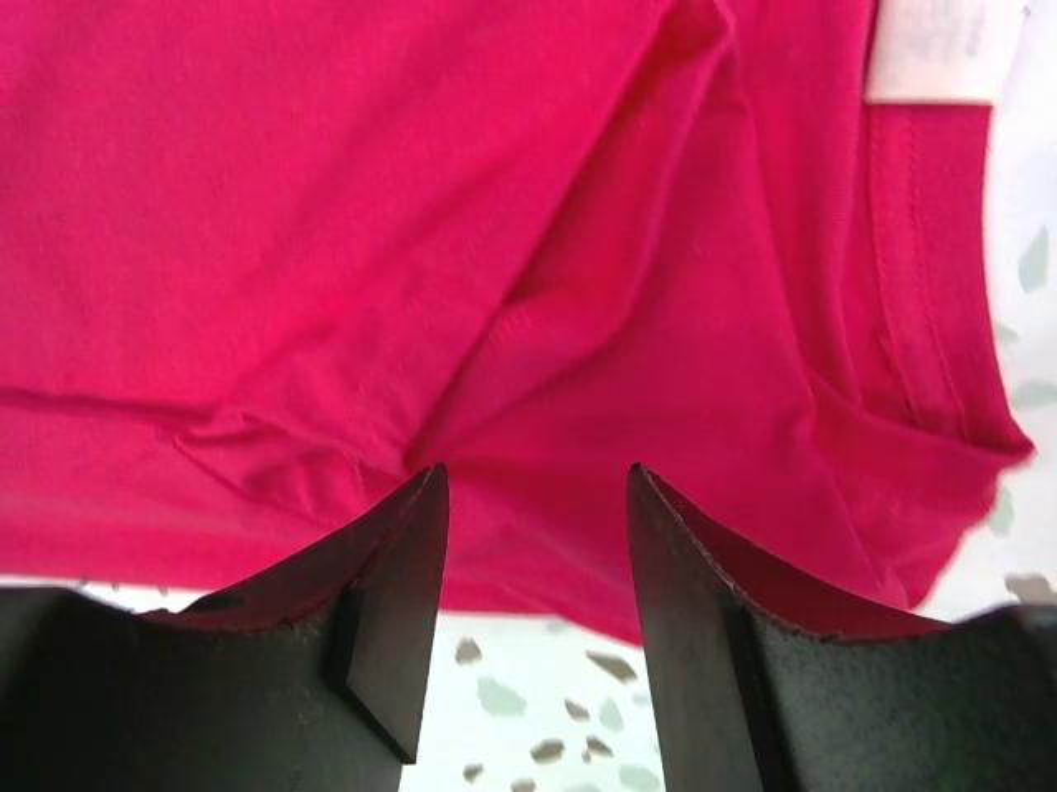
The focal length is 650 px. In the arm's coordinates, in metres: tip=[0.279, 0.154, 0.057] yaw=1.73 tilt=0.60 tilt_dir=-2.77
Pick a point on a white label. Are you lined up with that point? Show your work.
White label: pixel (933, 47)
Where the gripper would land, going straight down: (555, 431)
Gap right in the picture ≈ 0.085 m
Gap up in the picture ≈ 0.096 m
Picture right, in the arm's axes = (cos(yaw), sin(yaw)) = (cos(1.73), sin(1.73)) = (-0.159, 0.987)
Picture up, in the arm's axes = (-sin(yaw), cos(yaw)) = (-0.987, -0.159)
Move = gap right * picture right + gap up * picture up = 0.085 * (-0.159, 0.987) + 0.096 * (-0.987, -0.159) = (-0.108, 0.069) m
New position = tip + move = (0.279, 0.154) + (-0.108, 0.069) = (0.171, 0.223) m
Length of the move = sqrt((-0.108)^2 + 0.069^2) = 0.128 m
Lined up (within 0.02 m)? 0.128 >= 0.02, so no
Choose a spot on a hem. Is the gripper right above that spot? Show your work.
Hem: pixel (942, 264)
Where the gripper would land, going straight down: (555, 431)
Gap right in the picture ≈ 0.097 m
Gap up in the picture ≈ 0.047 m
Picture right, in the arm's axes = (cos(yaw), sin(yaw)) = (cos(1.73), sin(1.73)) = (-0.159, 0.987)
Picture up, in the arm's axes = (-sin(yaw), cos(yaw)) = (-0.987, -0.159)
Move = gap right * picture right + gap up * picture up = 0.097 * (-0.159, 0.987) + 0.047 * (-0.987, -0.159) = (-0.062, 0.088) m
New position = tip + move = (0.279, 0.154) + (-0.062, 0.088) = (0.217, 0.242) m
Length of the move = sqrt((-0.062)^2 + 0.088^2) = 0.108 m
Lined up (within 0.02 m)? 0.108 >= 0.02, so no
